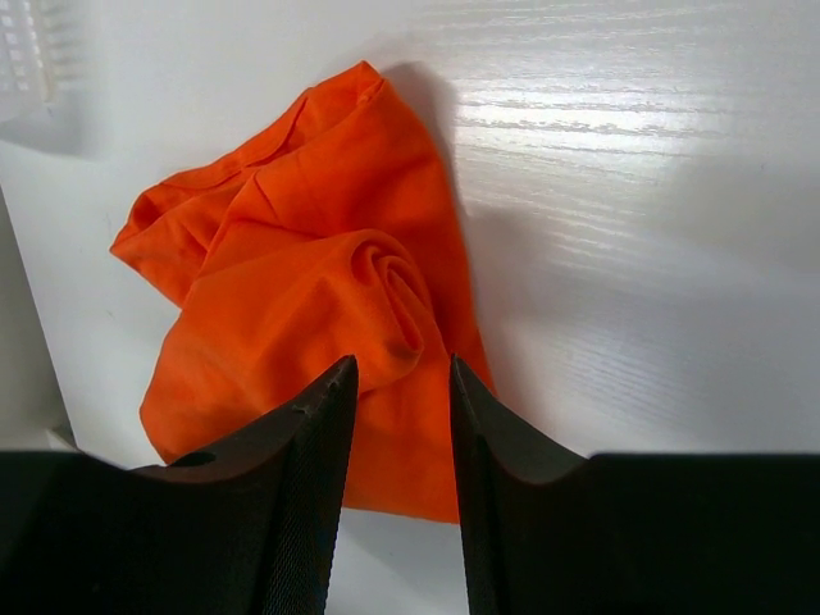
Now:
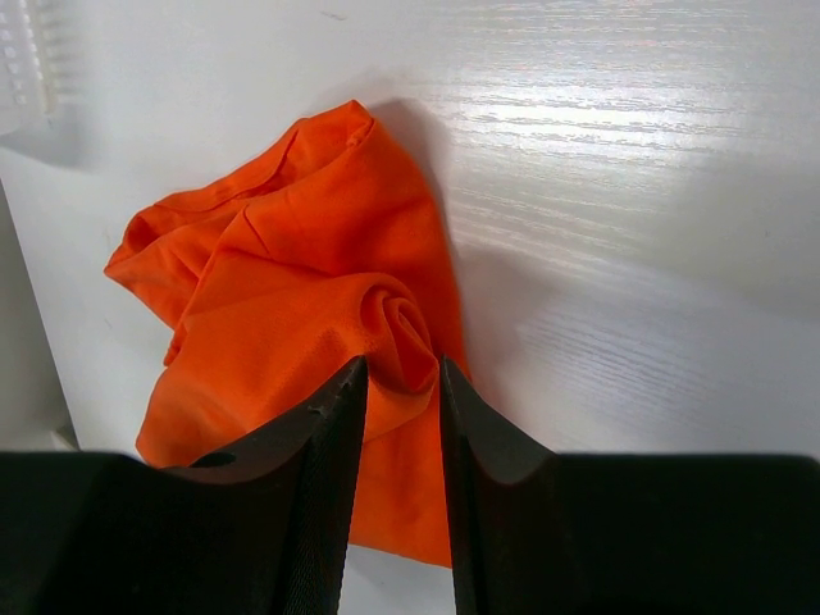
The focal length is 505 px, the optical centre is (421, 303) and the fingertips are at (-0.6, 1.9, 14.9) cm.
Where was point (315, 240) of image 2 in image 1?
[325, 201]
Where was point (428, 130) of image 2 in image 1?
[436, 90]
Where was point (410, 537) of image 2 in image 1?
[421, 494]
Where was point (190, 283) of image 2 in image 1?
[198, 257]
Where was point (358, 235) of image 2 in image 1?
[367, 193]
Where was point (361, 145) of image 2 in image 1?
[372, 102]
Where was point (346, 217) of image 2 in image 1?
[356, 175]
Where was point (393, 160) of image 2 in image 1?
[402, 118]
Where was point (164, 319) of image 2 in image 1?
[170, 297]
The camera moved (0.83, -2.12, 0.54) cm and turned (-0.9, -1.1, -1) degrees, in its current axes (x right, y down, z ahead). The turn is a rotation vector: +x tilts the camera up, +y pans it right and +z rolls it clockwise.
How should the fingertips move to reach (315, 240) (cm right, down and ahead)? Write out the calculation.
In image 1: (325, 201)
Lens distortion: small
With the camera's turn undone = (325, 201) rotated by (0.9, 1.1, 1) degrees = (337, 192)
Disparity in y = 192 − 240 = -48 px
Pixels from centre = 192 − 303 = -111 px
Depth = (focal length × move down − pixels from centre × move ahead) / disparity = (505 × (-2.12) − (-111) × 0.54) / (-48) = (-1070.6 − (-59.94)) / (-48) = -1010.66 / (-48) = 21.1 cm
Right of the camera = (x − centre x) × depth / focal length = (315 − 421) × 21.1 / 505 = -4.4 cm
Down from the camera = (y − centre y) × depth / focal length = (240 − 303) × 21.1 / 505 = -2.6 cm
From the fingertips = (right, down, depth) − fingertips = (-4.4, -2.6, 21.1) − (-0.6, 1.9, 14.9) = (-3.8, -4.5, 6.2) cm
Between the fingers? no
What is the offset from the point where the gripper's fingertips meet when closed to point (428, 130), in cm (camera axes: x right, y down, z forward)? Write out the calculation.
In image 1: (436, 90)
Lens distortion: small
With the camera's turn undone = (436, 90) rotated by (0.9, 1.1, 1) degrees = (450, 81)
Disparity in y = 81 − 130 = -49 px
Pixels from centre = 81 − 303 = -222 px
Depth = (focal length × move down − pixels from centre × move ahead) / disparity = (505 × (-2.12) − (-222) × 0.54) / (-49) = (-1070.6 − (-119.88)) / (-49) = -950.72 / (-49) = 19.4 cm
Right of the camera = (x − centre x) × depth / focal length = (428 − 421) × 19.4 / 505 = 0.3 cm
Down from the camera = (y − centre y) × depth / focal length = (130 − 303) × 19.4 / 505 = -6.6 cm
From the fingertips = (right, down, depth) − fingertips = (0.3, -6.6, 19.4) − (-0.6, 1.9, 14.9) = (0.9, -8.5, 4.5) cm
Between the fingers? no
